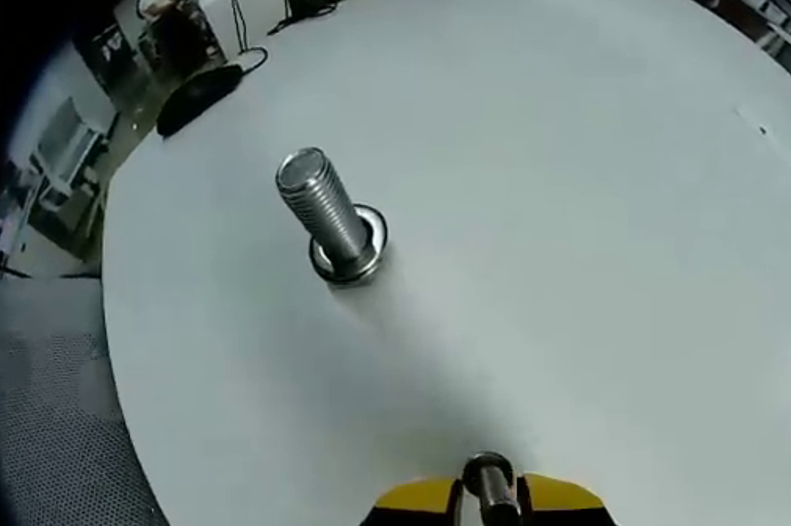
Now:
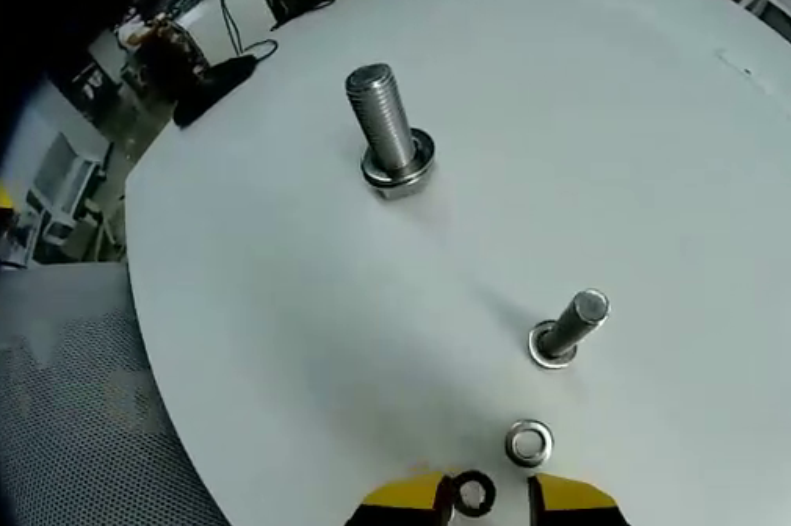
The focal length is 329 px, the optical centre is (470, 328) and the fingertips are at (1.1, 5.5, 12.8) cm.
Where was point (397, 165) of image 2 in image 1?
[346, 256]
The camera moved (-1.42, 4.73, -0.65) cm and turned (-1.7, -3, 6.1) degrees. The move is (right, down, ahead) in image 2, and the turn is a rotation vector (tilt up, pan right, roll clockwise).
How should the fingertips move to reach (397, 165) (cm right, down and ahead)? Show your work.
Same point in image 1: (346, 256)
Lens distortion: too large to triangulate
Depth by eye ≈ 13.8 cm
Right of the camera ≈ -3.5 cm
Down from the camera ≈ -7.7 cm
Offset = (right, down, depth) − fingertips = (-3.5, -7.7, 13.8) − (1.1, 5.5, 12.8) = (-4.6, -13.2, 1.0) cm
Would closing now pinch that exact spot? no
